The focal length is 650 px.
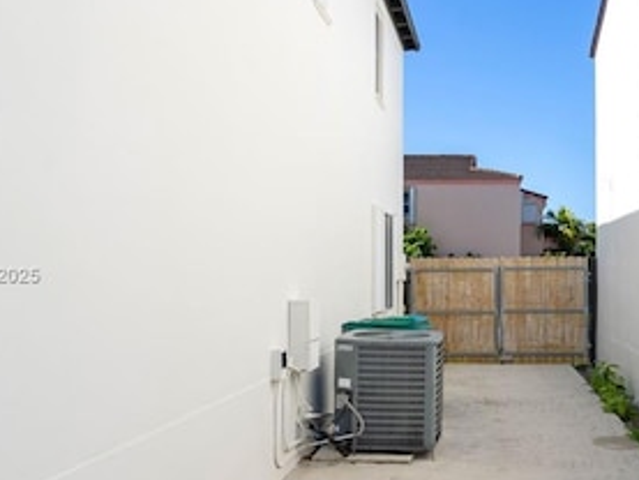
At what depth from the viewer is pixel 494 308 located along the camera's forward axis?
10.8 m

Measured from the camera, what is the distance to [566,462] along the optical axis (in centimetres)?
469

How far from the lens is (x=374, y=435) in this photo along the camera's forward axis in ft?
16.9

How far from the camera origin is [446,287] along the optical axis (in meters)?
11.1

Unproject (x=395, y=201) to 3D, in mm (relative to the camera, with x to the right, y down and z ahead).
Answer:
(1256, -600, 10476)

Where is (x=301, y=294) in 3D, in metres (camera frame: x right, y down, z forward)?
(-0.11, 0.43, 5.21)

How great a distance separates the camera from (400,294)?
33.4ft

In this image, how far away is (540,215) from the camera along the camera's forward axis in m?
24.4

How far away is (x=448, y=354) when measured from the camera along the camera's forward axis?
11059 millimetres

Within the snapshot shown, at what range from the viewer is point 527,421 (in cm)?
617

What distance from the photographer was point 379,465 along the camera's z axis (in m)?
4.93
